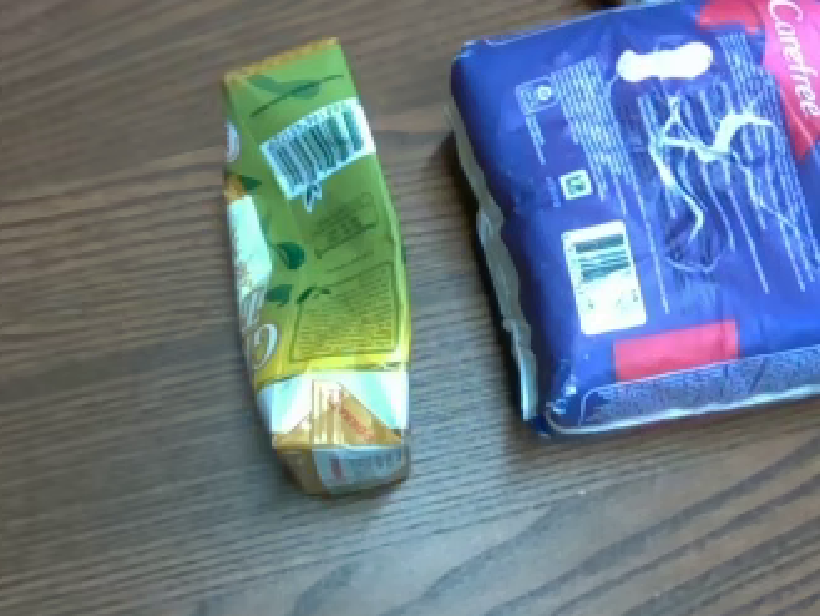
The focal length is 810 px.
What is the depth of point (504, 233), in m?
0.258
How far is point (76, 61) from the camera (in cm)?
31.7
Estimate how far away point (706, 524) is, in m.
0.276
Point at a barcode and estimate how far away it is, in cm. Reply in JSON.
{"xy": [327, 140], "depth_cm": 24.3}
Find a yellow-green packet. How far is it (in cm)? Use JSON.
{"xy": [315, 233], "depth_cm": 25.0}
